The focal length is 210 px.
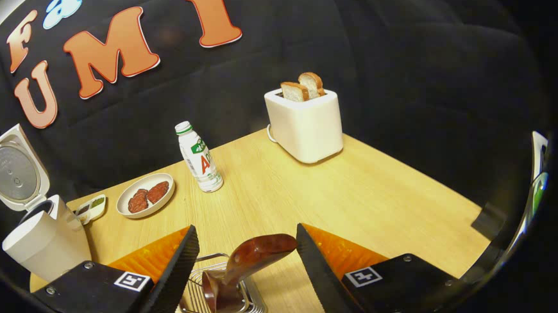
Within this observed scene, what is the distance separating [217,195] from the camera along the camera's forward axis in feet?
1.532

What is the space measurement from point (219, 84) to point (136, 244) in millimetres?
659

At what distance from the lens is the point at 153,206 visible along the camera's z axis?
42.7 centimetres

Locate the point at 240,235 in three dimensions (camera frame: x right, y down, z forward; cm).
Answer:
(-6.3, 16.1, 33.9)

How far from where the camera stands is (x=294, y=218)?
35.2 centimetres

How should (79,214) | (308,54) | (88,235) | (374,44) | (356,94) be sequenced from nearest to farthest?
(88,235), (79,214), (374,44), (308,54), (356,94)

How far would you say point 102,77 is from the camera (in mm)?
496

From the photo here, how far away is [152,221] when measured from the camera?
41.0 cm

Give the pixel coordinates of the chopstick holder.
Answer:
(222,300)

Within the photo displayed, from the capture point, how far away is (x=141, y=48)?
51.6 centimetres

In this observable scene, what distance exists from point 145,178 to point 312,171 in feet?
1.689

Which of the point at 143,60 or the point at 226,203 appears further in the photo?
the point at 143,60

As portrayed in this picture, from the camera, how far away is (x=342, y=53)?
820mm

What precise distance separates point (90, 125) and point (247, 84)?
680 millimetres

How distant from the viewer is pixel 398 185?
34.3 centimetres

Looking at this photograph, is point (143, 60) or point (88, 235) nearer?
point (88, 235)

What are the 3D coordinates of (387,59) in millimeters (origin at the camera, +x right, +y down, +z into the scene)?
(449, -406, 646)

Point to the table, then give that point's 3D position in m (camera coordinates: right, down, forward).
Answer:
(376,198), at (0.177, 0.087, 0.337)

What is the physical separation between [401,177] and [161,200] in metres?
0.546
